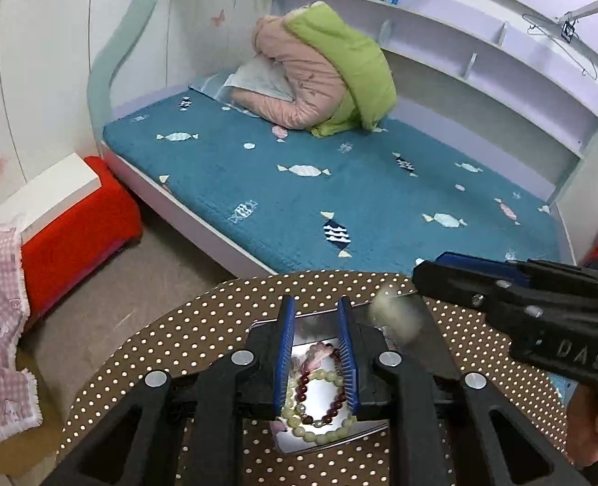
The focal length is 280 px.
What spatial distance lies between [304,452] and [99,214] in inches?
41.14

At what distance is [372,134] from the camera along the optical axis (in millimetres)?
1209

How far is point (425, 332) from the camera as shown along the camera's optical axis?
0.646 ft

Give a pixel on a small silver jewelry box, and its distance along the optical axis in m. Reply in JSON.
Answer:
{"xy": [321, 398], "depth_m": 0.157}

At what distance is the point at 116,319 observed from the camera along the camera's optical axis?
877 millimetres

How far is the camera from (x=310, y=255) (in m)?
0.686

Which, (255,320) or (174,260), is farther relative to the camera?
(174,260)

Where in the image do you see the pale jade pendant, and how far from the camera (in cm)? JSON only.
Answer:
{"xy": [393, 316], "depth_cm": 20.5}

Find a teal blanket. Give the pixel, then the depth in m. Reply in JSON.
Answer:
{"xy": [361, 185], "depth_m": 0.914}

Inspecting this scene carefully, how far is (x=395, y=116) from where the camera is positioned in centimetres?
138.9

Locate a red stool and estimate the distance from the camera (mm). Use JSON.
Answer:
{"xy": [80, 231], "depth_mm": 792}

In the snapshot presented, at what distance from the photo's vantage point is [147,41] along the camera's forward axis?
34.28 inches

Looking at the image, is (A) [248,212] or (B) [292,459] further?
(A) [248,212]

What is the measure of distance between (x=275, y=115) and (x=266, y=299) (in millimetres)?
990

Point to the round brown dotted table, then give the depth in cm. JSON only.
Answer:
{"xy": [222, 337], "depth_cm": 24.1}

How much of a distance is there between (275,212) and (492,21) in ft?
4.421

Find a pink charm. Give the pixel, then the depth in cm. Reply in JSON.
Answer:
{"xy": [317, 353], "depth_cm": 18.1}

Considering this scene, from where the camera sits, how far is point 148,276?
102.7cm

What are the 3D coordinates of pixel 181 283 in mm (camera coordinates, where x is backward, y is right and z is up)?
(-1034, -462, -160)

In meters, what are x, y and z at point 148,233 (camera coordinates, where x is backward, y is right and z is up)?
(-1.157, -0.685, 0.037)

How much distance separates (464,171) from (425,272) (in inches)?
50.28

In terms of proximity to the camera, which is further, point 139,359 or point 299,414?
point 139,359

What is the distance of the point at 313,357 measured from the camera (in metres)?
0.178
